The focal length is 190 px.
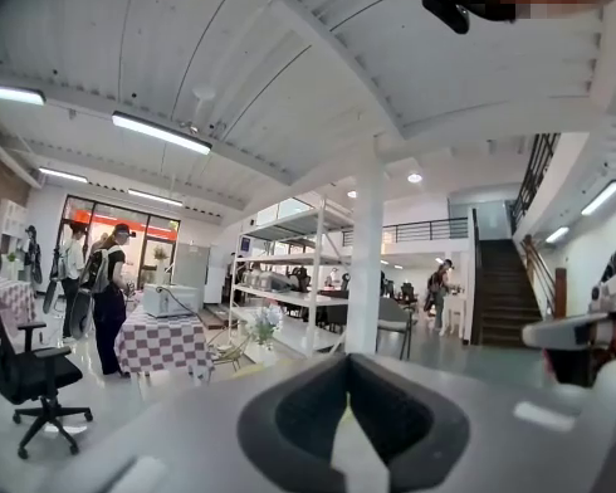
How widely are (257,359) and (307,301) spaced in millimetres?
1306

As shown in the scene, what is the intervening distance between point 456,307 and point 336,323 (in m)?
2.521

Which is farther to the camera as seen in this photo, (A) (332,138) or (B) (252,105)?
(A) (332,138)

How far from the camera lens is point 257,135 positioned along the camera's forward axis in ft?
7.345

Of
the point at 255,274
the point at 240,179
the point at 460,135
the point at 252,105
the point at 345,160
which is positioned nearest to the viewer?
the point at 460,135

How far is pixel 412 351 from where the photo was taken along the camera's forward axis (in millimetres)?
2204

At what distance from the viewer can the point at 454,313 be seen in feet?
9.414

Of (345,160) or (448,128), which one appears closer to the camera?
(448,128)

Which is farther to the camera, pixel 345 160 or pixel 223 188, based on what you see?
pixel 223 188

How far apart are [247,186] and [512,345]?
5.604 metres

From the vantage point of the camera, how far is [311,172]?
274.3 cm

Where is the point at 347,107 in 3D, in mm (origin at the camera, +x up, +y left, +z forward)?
(1399, -344, 1649)

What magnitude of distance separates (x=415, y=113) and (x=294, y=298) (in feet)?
7.100

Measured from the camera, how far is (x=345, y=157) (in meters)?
2.269

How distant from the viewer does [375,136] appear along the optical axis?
6.420ft

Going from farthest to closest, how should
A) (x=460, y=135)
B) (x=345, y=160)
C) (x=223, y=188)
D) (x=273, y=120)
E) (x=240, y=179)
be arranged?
1. (x=223, y=188)
2. (x=240, y=179)
3. (x=345, y=160)
4. (x=273, y=120)
5. (x=460, y=135)

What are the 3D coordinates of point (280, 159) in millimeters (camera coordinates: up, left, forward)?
(1286, 422, 2717)

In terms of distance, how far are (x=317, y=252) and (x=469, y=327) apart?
280.3cm

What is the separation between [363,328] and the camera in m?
1.597

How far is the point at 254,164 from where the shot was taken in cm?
269.8

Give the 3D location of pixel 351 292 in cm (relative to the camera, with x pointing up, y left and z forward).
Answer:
(-45.0, -41.7, 177.5)

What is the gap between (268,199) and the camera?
364.4 centimetres

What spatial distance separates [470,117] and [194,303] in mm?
3117
